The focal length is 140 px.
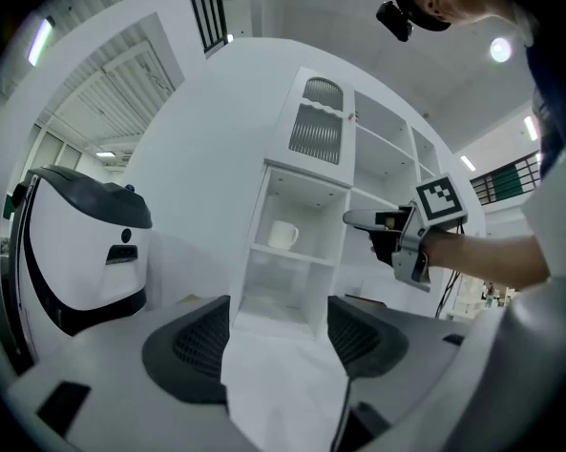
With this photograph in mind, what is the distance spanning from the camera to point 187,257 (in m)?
0.656

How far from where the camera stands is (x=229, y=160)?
29.74 inches

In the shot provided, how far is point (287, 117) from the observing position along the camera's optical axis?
442mm

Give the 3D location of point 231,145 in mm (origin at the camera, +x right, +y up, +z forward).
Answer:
(-305, 485, 771)

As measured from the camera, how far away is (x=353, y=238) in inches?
28.23

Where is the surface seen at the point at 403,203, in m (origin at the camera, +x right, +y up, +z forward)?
(0.602, 0.115, 0.603)

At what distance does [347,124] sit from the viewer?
47.9 cm

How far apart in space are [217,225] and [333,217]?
1.816 ft

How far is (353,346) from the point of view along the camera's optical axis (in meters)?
0.057

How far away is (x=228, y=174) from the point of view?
743 mm

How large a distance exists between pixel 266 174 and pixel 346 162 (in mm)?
274

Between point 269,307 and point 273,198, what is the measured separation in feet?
1.608

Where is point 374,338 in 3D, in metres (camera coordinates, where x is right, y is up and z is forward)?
(0.038, -0.046, 0.044)

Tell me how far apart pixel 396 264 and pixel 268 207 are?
0.580 m

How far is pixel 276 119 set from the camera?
32.57 inches

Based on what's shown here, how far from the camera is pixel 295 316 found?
0.494 meters

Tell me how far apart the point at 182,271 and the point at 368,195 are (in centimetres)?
91.3

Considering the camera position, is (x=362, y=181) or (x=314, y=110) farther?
(x=362, y=181)

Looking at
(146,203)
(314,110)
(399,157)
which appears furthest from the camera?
(146,203)

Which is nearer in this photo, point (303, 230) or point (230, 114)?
point (303, 230)

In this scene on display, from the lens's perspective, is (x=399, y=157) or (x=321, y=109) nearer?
(x=321, y=109)

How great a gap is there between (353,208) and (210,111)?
112.9cm

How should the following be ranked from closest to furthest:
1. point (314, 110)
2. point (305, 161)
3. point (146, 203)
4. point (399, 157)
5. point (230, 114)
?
point (305, 161) < point (314, 110) < point (399, 157) < point (146, 203) < point (230, 114)
